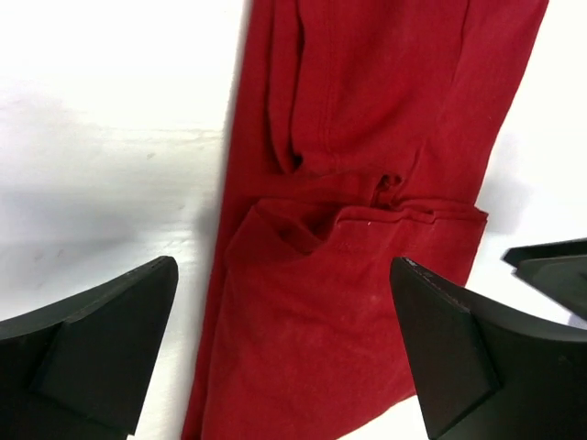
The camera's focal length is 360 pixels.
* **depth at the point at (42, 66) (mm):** 129
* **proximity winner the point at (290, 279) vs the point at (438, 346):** point at (438, 346)
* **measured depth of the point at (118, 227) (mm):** 157
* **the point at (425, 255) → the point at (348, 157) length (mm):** 123
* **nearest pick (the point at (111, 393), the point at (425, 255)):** point at (111, 393)
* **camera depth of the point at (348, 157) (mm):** 201
